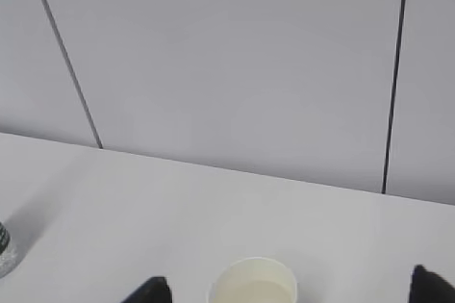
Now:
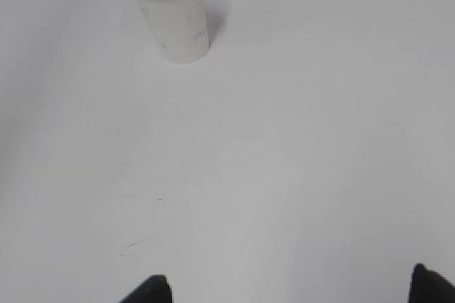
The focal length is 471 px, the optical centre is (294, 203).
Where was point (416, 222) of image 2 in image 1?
out of view
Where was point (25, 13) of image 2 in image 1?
[115, 263]
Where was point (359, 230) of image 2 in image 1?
out of view
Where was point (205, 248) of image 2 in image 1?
out of view
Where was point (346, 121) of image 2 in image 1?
out of view
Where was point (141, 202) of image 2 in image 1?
out of view
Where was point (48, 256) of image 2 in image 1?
out of view
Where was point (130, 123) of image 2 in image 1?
out of view
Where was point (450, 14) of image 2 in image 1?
out of view
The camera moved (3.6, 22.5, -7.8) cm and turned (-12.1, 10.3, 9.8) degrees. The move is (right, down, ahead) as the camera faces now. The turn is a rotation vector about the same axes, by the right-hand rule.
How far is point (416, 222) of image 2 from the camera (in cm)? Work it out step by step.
In image 1: out of view, so can't triangulate
Depth by eye ≈ 38.4 cm
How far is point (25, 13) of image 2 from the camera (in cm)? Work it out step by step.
In image 1: (115, 263)
Lens distortion: small
With the camera's turn undone = (115, 263) rotated by (12.1, -10.3, -9.8) degrees = (19, 204)
Shift in y = 204 - 13 = 191 px
Pixels from centre = 204 - 203 = 1 px
Depth = (focal length × move down - pixels from centre × move ahead) / shift = (471 × 22.5 - 1 × (-7.8)) / 191 = (10597.5 - (-7.8)) / 191 = 10605.3 / 191 = 55.5 cm
